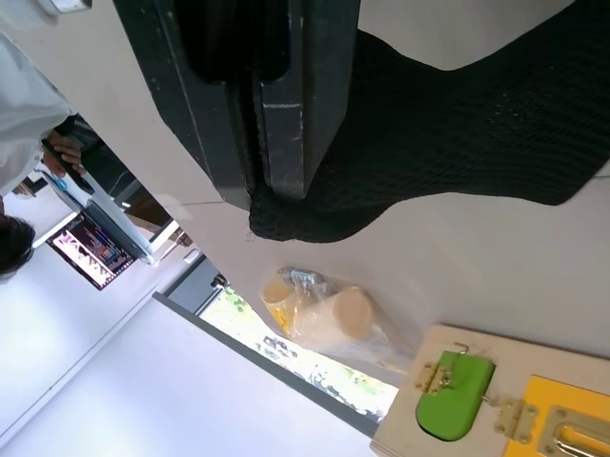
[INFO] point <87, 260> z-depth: 128.4 centimeters
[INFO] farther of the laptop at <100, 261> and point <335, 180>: The laptop at <100, 261>
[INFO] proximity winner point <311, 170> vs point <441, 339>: Point <311, 170>
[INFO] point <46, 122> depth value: 89.9 centimeters
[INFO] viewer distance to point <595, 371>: 23.9 centimeters
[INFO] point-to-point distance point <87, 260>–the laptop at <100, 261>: 4.1 centimeters
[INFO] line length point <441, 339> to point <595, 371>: 10.9 centimeters
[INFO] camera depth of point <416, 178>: 10.0 centimeters
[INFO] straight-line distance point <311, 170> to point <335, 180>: 2.3 centimeters
